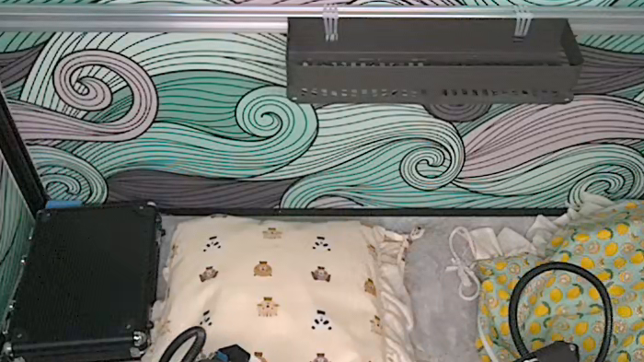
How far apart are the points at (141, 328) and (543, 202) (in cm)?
76.7
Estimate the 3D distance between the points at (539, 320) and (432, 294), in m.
0.177
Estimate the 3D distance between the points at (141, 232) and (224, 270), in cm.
23.8
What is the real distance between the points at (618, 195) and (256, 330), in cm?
75.5
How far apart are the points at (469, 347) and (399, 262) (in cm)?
19.0
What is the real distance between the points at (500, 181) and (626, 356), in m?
0.414
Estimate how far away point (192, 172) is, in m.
1.233
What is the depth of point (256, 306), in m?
0.940
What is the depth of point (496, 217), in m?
1.242
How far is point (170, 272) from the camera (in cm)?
104.6
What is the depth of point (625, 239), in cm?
106.0
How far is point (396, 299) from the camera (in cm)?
106.1
